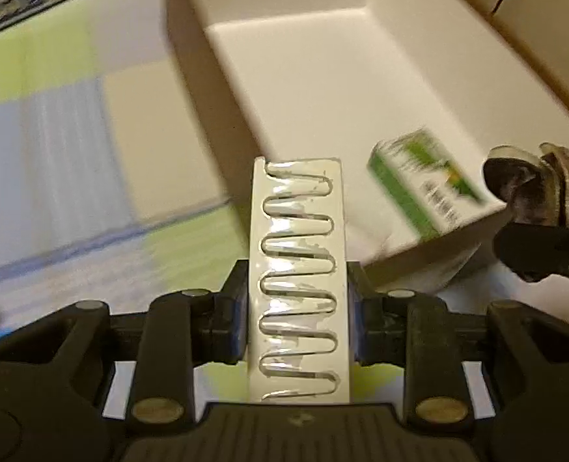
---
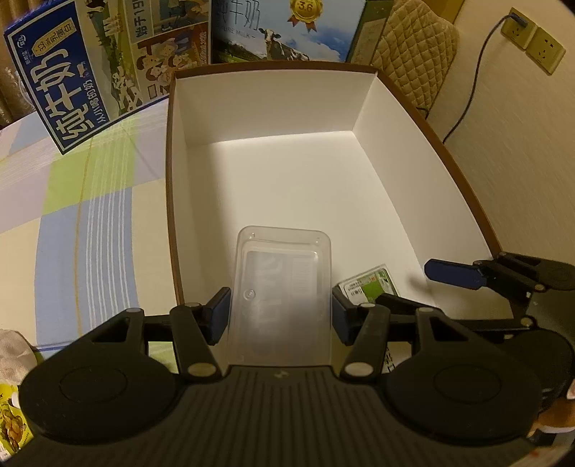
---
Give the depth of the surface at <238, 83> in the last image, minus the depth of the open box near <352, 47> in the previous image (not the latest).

-22.8 cm.

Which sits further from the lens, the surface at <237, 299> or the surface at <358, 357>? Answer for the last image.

The surface at <237, 299>.

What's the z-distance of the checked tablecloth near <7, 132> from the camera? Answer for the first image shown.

36.5 cm.

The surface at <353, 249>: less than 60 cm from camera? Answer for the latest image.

Yes.

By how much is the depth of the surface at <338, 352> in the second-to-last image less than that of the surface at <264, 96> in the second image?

15.7 cm.

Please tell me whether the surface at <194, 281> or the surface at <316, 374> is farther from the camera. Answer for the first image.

The surface at <194, 281>.

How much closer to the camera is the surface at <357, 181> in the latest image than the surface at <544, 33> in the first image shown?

43.0 cm.

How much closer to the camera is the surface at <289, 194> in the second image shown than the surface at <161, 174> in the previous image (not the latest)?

6.2 cm.

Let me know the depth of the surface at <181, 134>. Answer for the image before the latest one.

39.6 cm.

